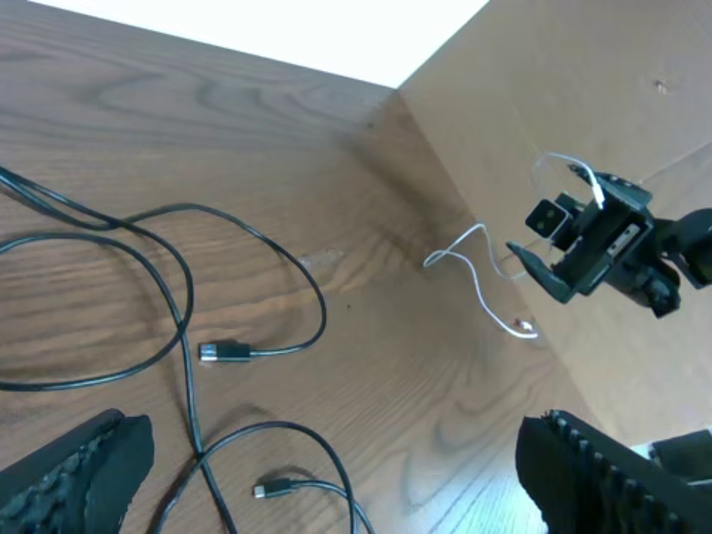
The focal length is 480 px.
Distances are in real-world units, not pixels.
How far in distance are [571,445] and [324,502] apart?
350mm

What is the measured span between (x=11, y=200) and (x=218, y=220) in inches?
6.85

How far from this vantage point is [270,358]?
425 millimetres

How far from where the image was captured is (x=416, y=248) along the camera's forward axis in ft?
2.38

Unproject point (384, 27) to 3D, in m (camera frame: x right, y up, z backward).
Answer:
(0.046, 0.388, -0.779)

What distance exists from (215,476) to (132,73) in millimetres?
390

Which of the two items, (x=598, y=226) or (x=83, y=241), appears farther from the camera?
(x=598, y=226)

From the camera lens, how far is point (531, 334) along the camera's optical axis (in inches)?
34.97

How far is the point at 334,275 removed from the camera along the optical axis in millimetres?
550

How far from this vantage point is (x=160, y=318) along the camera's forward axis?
366mm

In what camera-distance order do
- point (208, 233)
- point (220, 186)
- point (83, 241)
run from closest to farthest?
point (83, 241)
point (208, 233)
point (220, 186)

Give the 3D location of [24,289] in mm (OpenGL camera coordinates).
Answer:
(-216, -15, -304)

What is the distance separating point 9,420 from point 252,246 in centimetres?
25.7

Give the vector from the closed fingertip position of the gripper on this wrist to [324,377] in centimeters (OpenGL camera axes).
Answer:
(-2.7, -7.2, -36.6)

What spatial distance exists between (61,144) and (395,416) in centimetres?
39.9

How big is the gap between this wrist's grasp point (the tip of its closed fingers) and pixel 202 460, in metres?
0.28

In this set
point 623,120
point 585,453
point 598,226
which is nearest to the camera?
point 585,453

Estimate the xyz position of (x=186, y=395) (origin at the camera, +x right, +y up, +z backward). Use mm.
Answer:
(-126, -95, -351)

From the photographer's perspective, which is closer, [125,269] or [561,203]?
[125,269]

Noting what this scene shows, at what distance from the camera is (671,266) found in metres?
0.56

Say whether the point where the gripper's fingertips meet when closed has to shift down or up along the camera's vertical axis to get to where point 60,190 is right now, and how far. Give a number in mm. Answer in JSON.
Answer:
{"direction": "up", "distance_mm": 92}

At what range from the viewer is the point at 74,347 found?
31.0cm

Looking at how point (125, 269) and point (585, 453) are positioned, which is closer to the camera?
point (585, 453)

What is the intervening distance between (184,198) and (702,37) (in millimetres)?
778

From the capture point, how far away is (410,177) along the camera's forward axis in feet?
2.75

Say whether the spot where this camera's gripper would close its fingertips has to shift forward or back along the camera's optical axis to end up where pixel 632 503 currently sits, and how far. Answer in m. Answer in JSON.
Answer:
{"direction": "back", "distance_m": 0.024}

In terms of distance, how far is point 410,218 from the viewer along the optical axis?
76.2 cm
